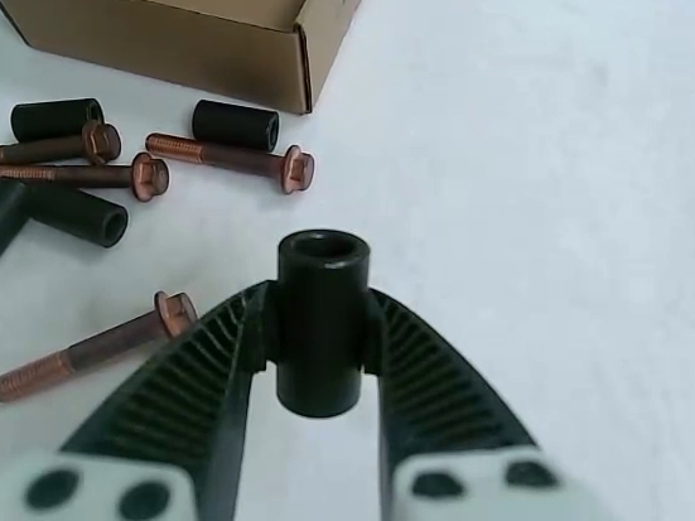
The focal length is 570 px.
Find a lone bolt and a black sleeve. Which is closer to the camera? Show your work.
Lone bolt: pixel (88, 352), depth: about 20.5 cm
Black sleeve: pixel (321, 259), depth: about 13.0 cm
Comparison: 13.0 < 20.5
Closer: black sleeve
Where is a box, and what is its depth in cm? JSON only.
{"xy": [174, 35], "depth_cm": 23.7}
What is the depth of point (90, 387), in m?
0.209
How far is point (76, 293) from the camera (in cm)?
22.6
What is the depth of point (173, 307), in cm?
20.8
